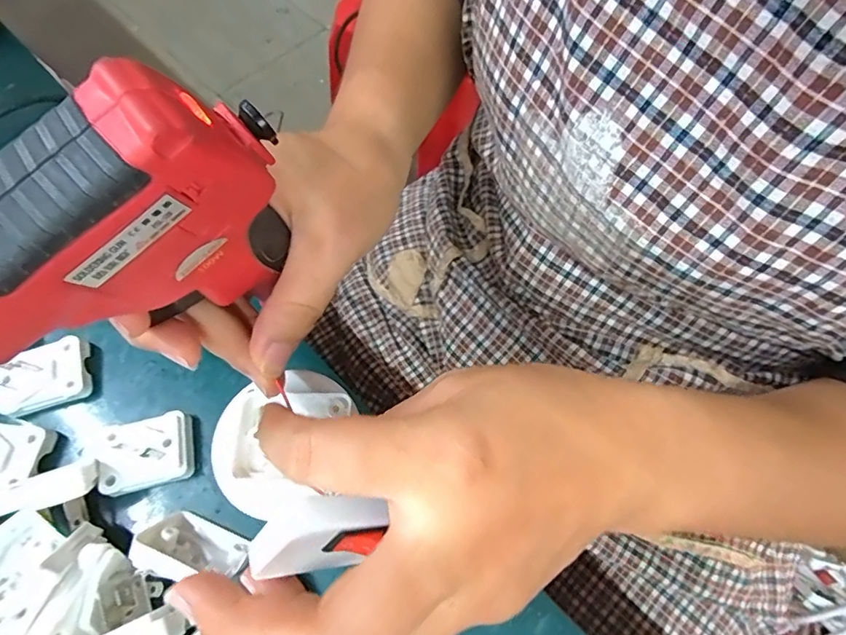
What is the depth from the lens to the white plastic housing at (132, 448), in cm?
27.1
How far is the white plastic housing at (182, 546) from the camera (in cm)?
24.3
